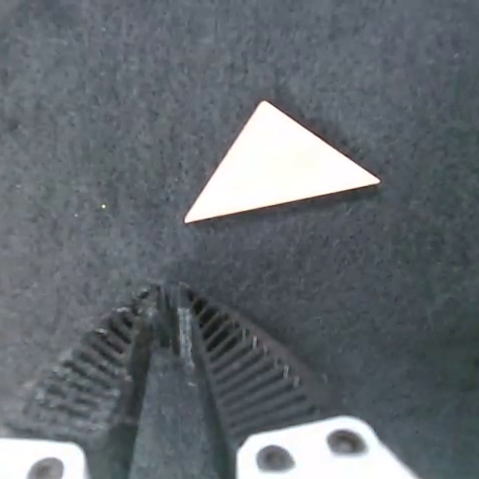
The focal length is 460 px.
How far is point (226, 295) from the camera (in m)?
0.12
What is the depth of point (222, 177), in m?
0.12
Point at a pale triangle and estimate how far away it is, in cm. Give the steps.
Location: (278, 169)
Opposite edges: (261, 102), (282, 203)
Size in the image = √((282 − 261)² + (203 − 102)²) = 103 px
Physical size ≈ 2.6 cm
Distance from the camera = focal length × physical size / size in the image = 460 × 2.6 / 103 = 11.6 cm
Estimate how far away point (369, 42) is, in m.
0.11
